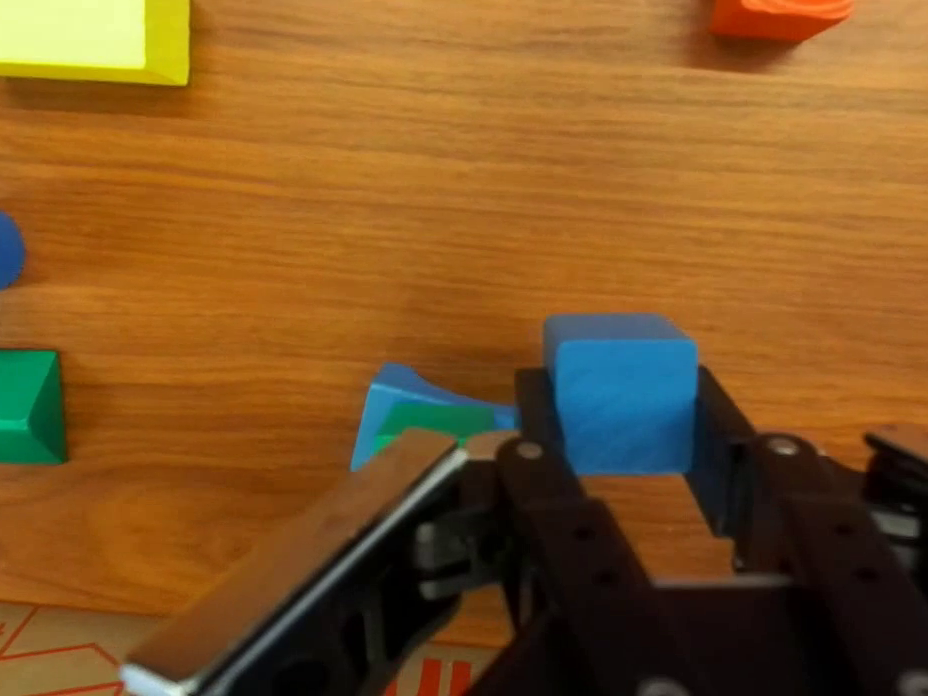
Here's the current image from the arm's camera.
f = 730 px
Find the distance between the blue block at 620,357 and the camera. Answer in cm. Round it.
16 cm
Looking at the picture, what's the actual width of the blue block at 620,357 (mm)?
31 mm
